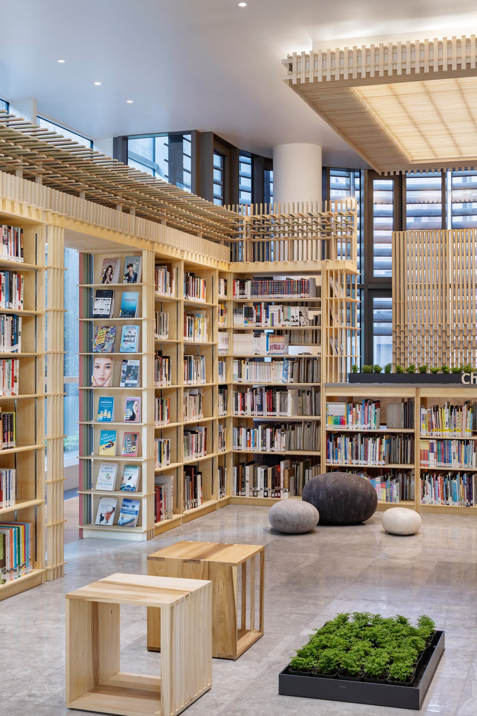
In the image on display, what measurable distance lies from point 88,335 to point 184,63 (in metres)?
3.30

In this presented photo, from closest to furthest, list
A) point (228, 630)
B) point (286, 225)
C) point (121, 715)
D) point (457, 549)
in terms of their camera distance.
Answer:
point (121, 715)
point (228, 630)
point (457, 549)
point (286, 225)

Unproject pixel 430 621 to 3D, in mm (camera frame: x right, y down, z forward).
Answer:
(1130, 1546, 4754)

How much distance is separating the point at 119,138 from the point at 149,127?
0.78 meters

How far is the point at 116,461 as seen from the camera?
8.06 meters

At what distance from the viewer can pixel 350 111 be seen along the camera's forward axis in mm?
8177

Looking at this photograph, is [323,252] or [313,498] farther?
[323,252]

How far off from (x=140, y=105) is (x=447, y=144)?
3.94 m

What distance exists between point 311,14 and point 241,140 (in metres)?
4.54

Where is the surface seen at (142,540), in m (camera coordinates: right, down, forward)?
(-0.94, 1.77, 7.85)

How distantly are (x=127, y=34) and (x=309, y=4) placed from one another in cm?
193

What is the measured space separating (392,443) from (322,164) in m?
5.84

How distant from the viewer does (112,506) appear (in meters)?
8.00

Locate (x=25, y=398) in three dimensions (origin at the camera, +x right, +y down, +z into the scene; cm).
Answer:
(-167, 32, 630)

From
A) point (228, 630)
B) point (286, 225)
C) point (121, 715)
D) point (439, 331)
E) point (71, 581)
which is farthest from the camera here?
point (439, 331)

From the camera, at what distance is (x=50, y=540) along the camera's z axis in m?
6.33

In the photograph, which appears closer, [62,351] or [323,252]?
[62,351]

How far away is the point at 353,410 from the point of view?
969cm

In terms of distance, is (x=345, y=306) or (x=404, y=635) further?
(x=345, y=306)

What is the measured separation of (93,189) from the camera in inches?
281

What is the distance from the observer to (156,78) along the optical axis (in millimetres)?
9467

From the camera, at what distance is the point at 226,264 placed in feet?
33.5

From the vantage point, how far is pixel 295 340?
33.6ft
